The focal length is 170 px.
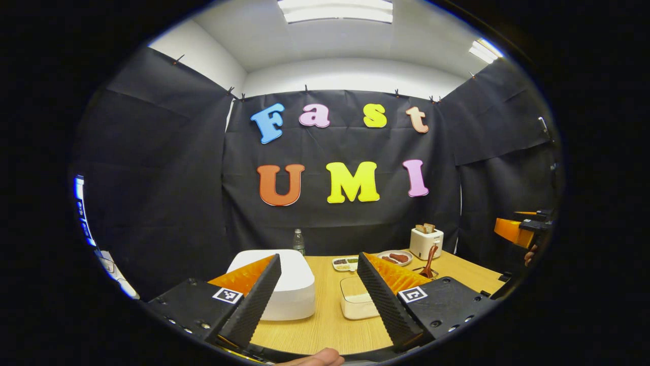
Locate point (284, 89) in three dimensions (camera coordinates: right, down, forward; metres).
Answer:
(-0.363, -0.987, 1.208)

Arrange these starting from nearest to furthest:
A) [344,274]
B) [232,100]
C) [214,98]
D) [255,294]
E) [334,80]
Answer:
[255,294] → [344,274] → [214,98] → [232,100] → [334,80]

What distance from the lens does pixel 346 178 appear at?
0.983 m

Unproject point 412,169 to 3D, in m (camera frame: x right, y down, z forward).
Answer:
(0.585, -0.117, 0.959)

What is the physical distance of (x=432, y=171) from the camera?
3.036ft

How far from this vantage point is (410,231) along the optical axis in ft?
3.034

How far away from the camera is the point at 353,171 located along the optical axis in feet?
3.243

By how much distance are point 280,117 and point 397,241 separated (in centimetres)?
124.0

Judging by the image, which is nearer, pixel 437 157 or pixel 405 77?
pixel 437 157

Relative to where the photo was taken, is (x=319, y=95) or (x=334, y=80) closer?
(x=319, y=95)

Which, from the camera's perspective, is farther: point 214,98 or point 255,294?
point 214,98

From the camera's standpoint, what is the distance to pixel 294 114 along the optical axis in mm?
1017

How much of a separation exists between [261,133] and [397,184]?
981 millimetres

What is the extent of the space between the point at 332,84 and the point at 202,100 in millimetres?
1090

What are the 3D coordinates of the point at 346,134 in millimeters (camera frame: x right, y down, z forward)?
(141, -370, 1003)

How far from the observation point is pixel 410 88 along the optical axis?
1113 mm

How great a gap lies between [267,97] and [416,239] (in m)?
1.445

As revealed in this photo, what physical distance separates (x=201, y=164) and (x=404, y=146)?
1299mm

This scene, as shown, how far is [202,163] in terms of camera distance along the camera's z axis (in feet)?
2.460

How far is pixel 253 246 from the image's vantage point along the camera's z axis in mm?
922

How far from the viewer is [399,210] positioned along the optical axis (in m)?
0.942

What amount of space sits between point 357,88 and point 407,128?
1.942 ft

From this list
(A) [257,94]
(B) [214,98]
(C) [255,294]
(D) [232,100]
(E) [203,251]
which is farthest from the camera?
(A) [257,94]
